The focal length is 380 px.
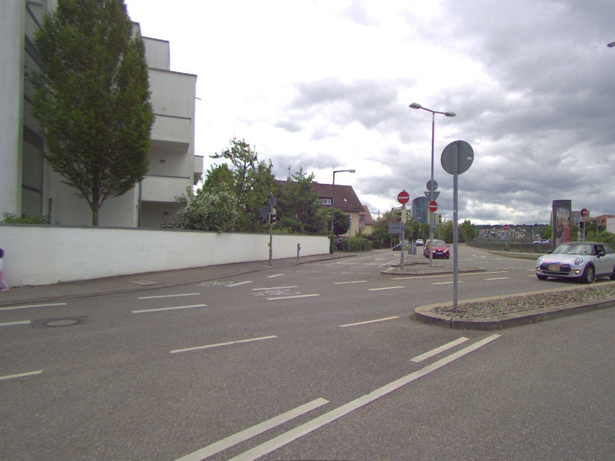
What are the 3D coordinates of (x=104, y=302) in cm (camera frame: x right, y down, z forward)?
(-443, 151, 835)

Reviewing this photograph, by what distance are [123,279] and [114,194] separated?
568 cm

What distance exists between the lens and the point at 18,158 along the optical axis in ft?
39.7

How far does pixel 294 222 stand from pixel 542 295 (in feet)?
85.1

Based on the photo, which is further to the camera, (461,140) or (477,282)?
(477,282)

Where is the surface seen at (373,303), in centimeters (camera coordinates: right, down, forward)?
(141, 152, 814)

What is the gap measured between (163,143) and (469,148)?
17186mm

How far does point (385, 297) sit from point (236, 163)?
14.6 meters

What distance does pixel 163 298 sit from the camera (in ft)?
28.9

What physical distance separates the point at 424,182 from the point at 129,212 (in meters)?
14.7

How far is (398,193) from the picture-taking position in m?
18.4

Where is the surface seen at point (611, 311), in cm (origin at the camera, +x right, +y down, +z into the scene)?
(603, 154, 739)

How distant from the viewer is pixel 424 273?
14885 mm

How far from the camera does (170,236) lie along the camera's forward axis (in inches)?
604

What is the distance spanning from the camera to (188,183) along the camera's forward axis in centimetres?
1796

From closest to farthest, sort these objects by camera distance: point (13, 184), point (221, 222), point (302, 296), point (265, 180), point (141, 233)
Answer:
point (302, 296) < point (13, 184) < point (141, 233) < point (221, 222) < point (265, 180)

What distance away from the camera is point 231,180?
24.7 meters

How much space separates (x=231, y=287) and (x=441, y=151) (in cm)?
661

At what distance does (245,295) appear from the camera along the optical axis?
9.28 metres

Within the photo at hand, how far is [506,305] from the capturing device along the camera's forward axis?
6.99 meters

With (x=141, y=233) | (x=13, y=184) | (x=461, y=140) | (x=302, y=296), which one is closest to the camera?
(x=461, y=140)
